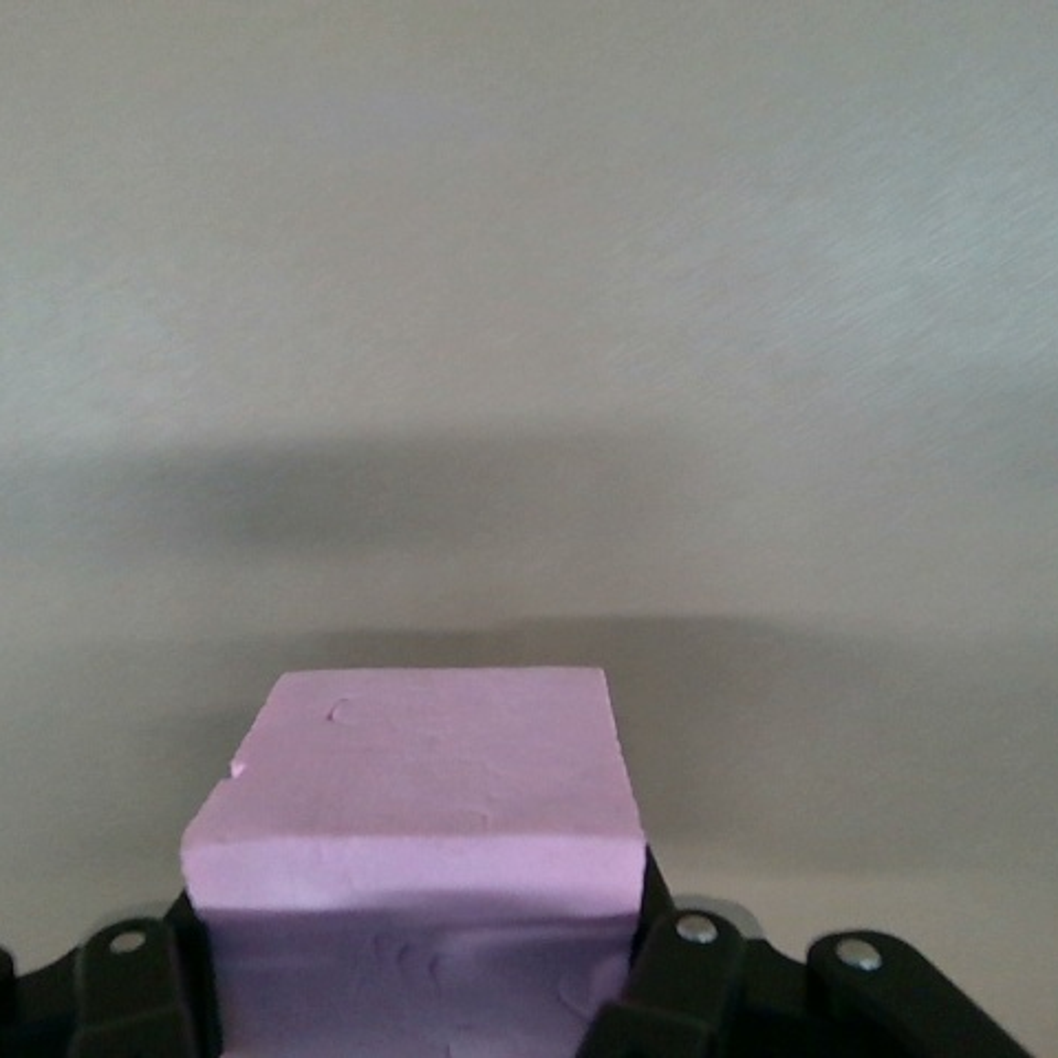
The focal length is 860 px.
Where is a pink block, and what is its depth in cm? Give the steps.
Location: (413, 860)
Opposite edges: (184, 862), (642, 862)
Size in the image = 642 - 184 = 458 px
Physical size ≈ 6.1 cm
Distance from the camera = focal length · physical size / size in the image = 860 · 6.1 / 458 = 11.5 cm
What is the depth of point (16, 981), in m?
0.11
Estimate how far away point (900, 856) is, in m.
0.22
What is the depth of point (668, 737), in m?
0.22
